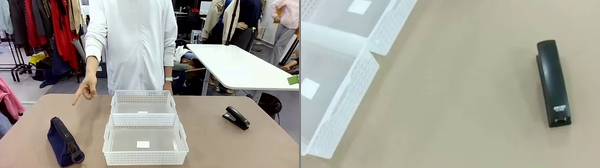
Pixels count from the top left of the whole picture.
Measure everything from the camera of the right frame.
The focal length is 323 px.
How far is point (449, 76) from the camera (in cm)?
53.1
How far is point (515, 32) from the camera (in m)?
0.52
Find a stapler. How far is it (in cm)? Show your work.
Position in the image: (555, 84)
Opposite edges: (545, 40), (560, 126)
Size in the image = √((560 - 545)² + (126 - 40)²) = 87 px
True size ≈ 12.2 cm
Depth = focal length · true size / size in the image = 323 · 12.2 / 87 = 45.3 cm
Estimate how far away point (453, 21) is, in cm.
57.5
